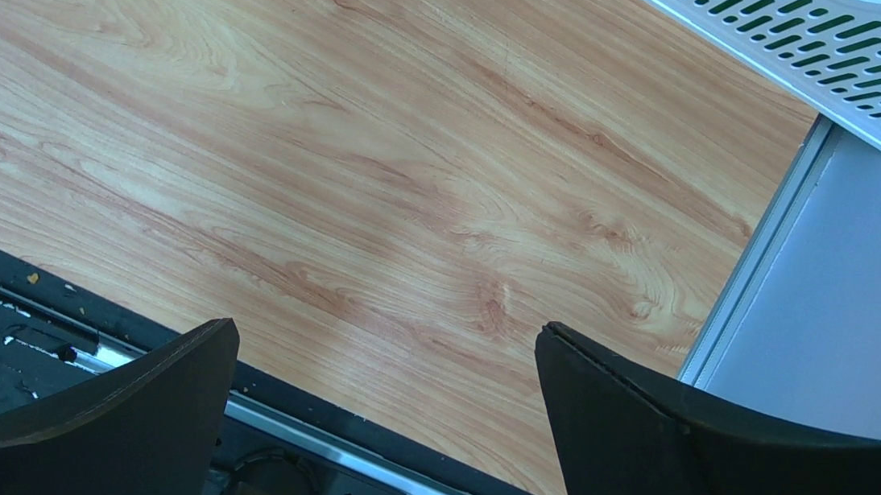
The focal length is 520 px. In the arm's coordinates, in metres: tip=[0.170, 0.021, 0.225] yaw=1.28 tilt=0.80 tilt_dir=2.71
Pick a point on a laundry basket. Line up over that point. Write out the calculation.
Laundry basket: pixel (815, 32)
Going straight down, the gripper lands at: (344, 266)
Error right in the picture ≈ 0.294 m
Error up in the picture ≈ 0.145 m
Picture right, in the arm's axes = (cos(yaw), sin(yaw)) = (cos(1.28), sin(1.28)) = (0.287, 0.958)
Picture up, in the arm's axes = (-sin(yaw), cos(yaw)) = (-0.958, 0.287)
Move = error right × picture right + error up × picture up = 0.294 × (0.287, 0.958) + 0.145 × (-0.958, 0.287) = (-0.055, 0.323) m
Goal = tip + move = (0.170, 0.021) + (-0.055, 0.323) = (0.115, 0.344) m
Length of the move = √((-0.055)² + 0.323²) = 0.328 m
Lined up before moving (within 0.02 m)? 0.328 ≥ 0.02, so no
